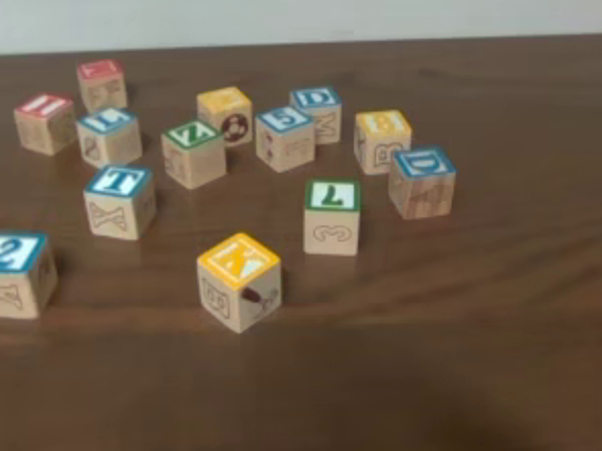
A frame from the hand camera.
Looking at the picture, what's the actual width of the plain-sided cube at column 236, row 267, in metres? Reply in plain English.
That'd be about 0.046 metres.
